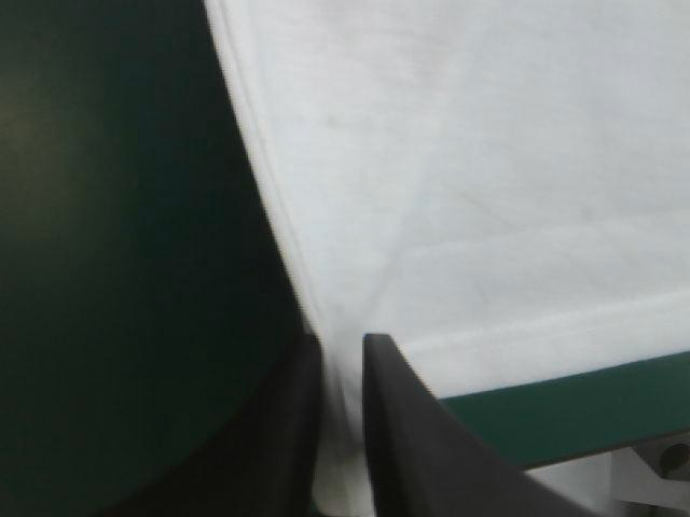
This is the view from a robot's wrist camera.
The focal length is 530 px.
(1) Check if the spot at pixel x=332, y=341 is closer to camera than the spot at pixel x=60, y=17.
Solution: nope
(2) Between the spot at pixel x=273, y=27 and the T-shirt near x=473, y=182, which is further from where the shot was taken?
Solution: T-shirt near x=473, y=182
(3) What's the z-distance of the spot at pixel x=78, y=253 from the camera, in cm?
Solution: 13.7
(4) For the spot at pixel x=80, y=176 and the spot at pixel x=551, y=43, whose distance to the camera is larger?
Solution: spot at pixel x=551, y=43
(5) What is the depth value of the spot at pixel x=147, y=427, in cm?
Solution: 15.0
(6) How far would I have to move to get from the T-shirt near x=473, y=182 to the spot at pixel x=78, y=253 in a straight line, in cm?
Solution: 11.0
